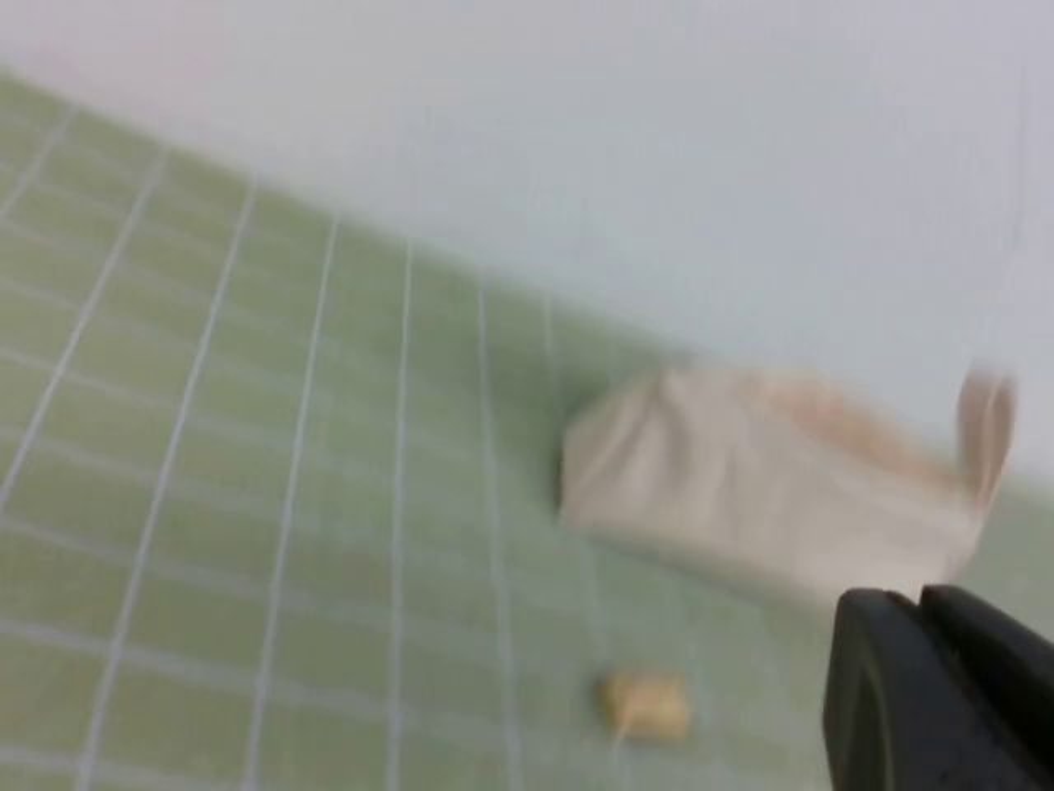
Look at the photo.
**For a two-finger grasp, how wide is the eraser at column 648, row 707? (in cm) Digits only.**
2.8

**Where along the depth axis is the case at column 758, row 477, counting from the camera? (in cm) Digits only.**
44.7

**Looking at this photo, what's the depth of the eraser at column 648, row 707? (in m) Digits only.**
0.402

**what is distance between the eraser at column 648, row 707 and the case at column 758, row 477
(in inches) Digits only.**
4.5

